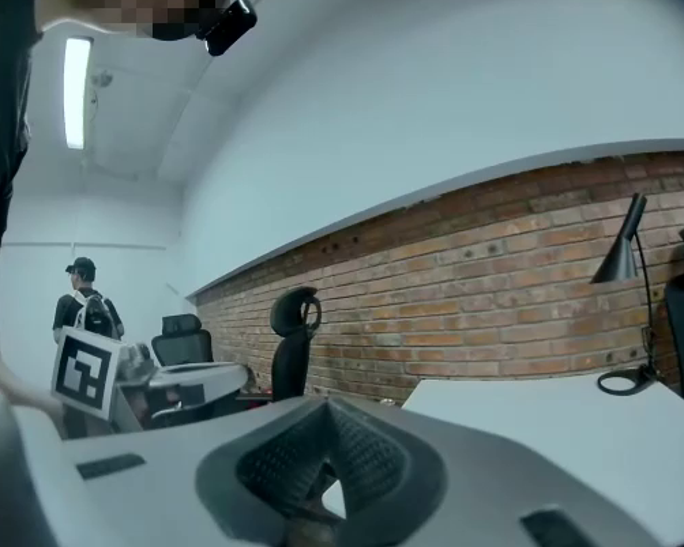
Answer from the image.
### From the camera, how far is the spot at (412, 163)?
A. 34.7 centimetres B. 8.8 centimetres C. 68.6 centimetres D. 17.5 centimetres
C

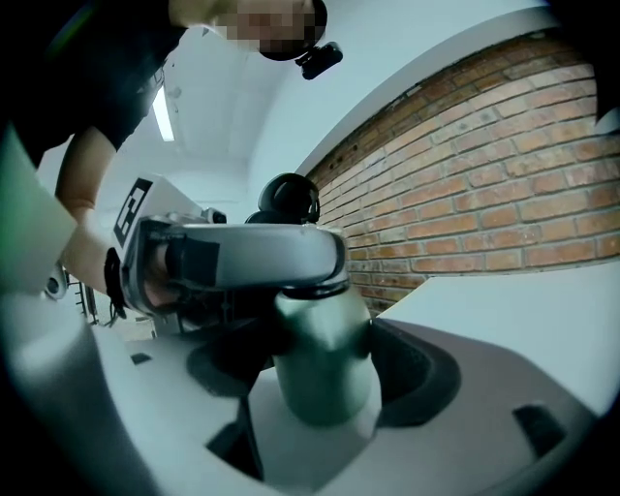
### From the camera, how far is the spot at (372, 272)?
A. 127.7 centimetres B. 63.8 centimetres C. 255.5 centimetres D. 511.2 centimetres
B

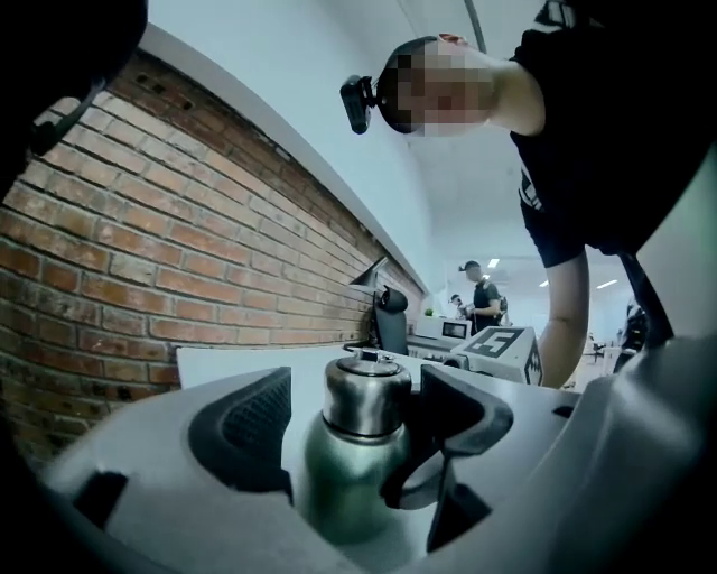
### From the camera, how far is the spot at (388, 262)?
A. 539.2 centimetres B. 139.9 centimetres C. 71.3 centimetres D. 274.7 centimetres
B

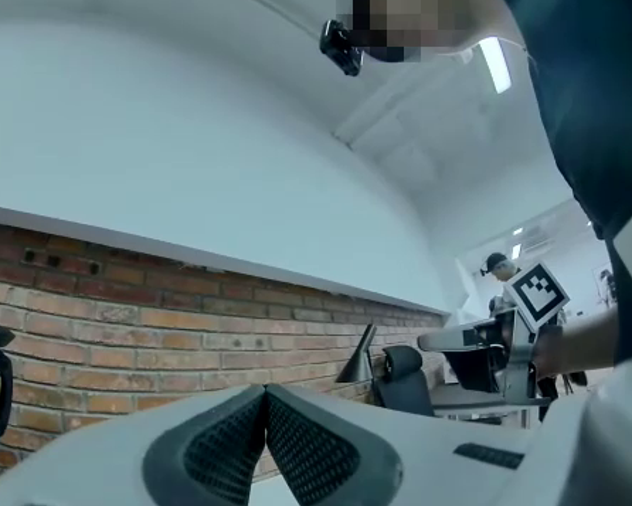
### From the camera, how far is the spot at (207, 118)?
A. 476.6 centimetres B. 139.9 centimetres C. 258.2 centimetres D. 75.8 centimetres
D

